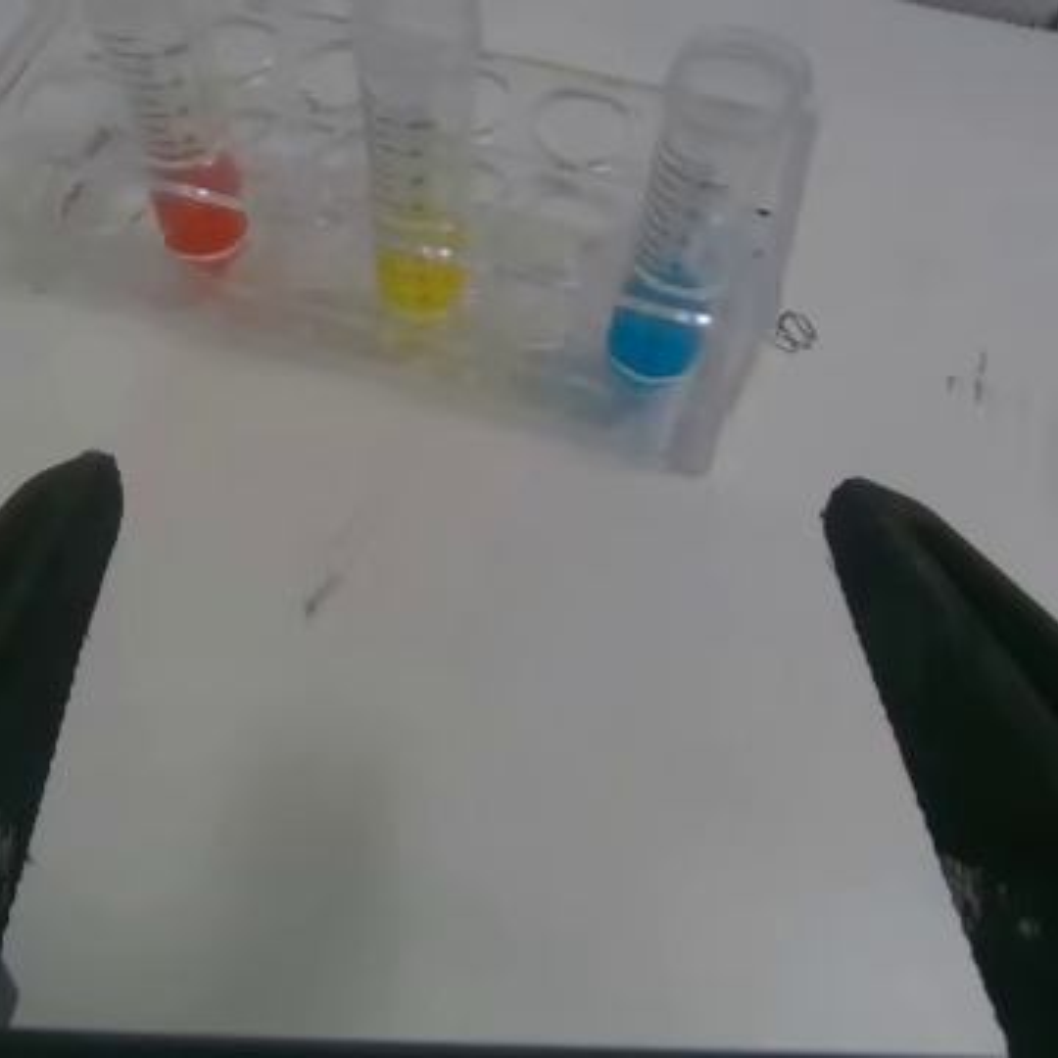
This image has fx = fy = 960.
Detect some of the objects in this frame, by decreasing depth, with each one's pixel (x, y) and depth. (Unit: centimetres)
tube with red liquid: [151, 45], 28.2 cm
tube with yellow liquid: [418, 60], 22.4 cm
tube with blue liquid: [730, 95], 21.0 cm

